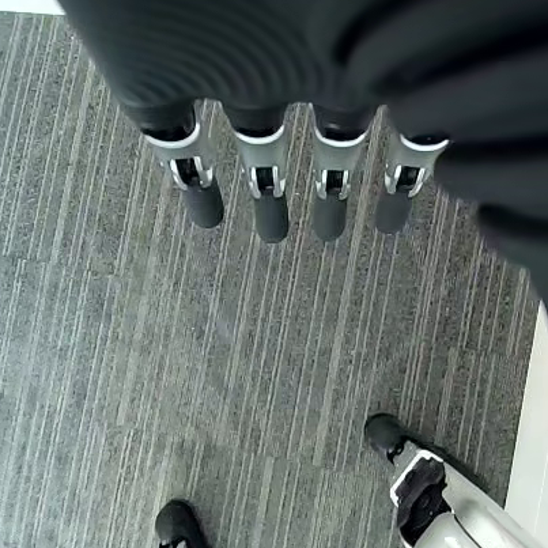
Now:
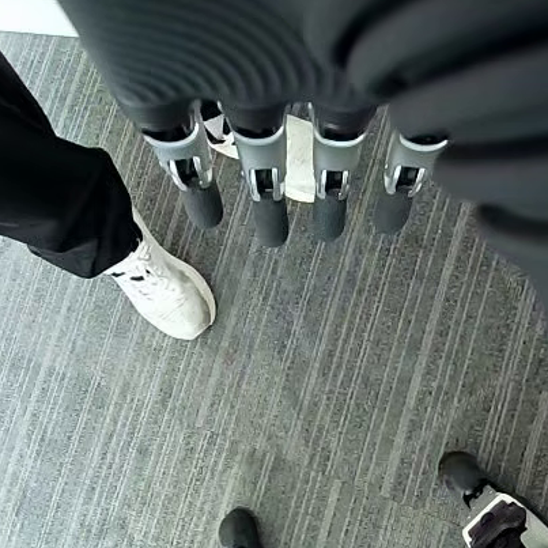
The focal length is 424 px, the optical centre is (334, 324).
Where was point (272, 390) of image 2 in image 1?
[195, 378]
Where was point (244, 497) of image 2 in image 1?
[177, 488]
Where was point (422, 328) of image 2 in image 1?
[337, 299]
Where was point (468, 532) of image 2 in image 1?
[395, 491]
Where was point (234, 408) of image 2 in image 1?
[157, 401]
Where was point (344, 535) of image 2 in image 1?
[282, 508]
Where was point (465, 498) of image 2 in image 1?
[389, 456]
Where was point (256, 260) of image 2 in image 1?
[161, 246]
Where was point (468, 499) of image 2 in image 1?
[391, 457]
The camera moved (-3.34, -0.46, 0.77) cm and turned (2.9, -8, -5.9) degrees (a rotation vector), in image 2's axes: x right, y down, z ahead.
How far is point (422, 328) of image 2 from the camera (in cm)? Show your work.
Match in image 1: (337, 299)
Lens distortion: small
With the camera's turn undone = (337, 299) rotated by (-2.9, 8, 5.9) degrees = (398, 324)
Shift in x = 398 - 422 = -24 px
Pixels from centre = 398 - 334 = 64 px
Depth = (focal length * move right - pixels from centre * move ahead) / shift = (424 * (-3.34) - 64 * 0.77) / (-24) = (-1416.16 - 49.28) / (-24) = -1465.44 / (-24) = 61.1 cm
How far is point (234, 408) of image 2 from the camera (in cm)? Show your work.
Match in image 1: (157, 401)
Lens distortion: small
With the camera's turn undone = (157, 401) rotated by (-2.9, 8, 5.9) degrees = (214, 404)
Shift in x = 214 - 234 = -20 px
Pixels from centre = 214 - 334 = -120 px
Depth = (focal length * move right - pixels from centre * move ahead) / shift = (424 * (-3.34) - (-120) * 0.77) / (-20) = (-1416.16 - (-92.4)) / (-20) = -1323.76 / (-20) = 66.2 cm
